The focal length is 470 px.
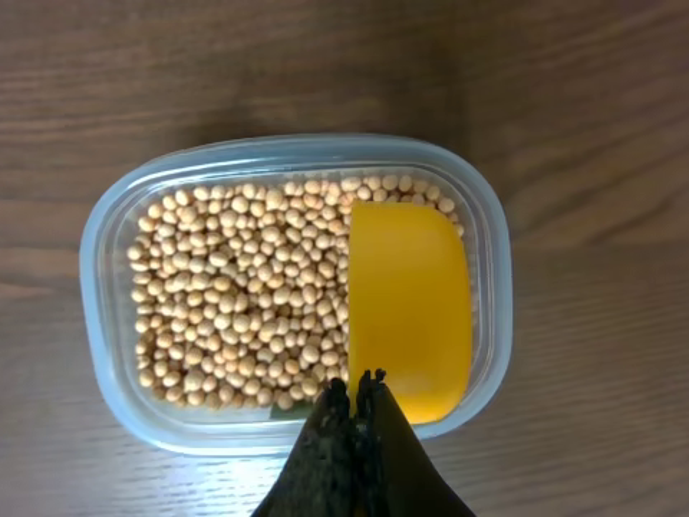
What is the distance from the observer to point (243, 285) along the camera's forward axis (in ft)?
0.635

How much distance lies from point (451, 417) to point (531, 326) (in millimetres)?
96

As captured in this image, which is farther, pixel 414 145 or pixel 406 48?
pixel 406 48

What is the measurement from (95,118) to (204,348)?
133 mm

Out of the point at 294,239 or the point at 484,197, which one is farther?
the point at 294,239

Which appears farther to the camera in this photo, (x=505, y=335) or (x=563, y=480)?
(x=563, y=480)

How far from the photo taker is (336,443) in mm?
72

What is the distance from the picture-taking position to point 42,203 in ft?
0.775

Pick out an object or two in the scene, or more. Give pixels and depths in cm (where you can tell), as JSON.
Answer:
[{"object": "clear tub", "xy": [101, 358]}, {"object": "beans", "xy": [244, 293], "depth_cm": 19.3}, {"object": "yellow scoop", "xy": [408, 305]}]

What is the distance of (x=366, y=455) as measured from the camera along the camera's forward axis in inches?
2.96

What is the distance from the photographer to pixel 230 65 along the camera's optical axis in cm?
23.1

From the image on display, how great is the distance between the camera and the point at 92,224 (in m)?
0.166

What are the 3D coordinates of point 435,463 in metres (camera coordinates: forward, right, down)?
(0.262, 0.051, 0.115)

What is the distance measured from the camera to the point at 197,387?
0.620 feet

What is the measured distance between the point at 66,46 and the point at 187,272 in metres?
0.138

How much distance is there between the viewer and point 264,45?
230 millimetres

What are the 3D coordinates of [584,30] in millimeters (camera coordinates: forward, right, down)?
(235, 122, -116)

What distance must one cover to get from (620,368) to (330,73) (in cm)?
22.4
